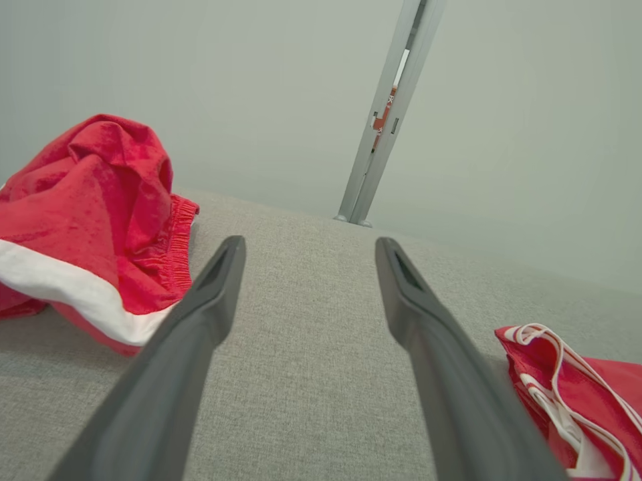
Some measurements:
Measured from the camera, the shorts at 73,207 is 18.2 centimetres away.
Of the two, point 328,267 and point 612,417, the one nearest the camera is point 612,417.
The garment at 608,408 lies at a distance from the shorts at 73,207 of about 38.1 centimetres.
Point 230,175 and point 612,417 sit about 73.3 centimetres from each other.
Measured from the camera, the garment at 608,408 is 23.7 centimetres away.
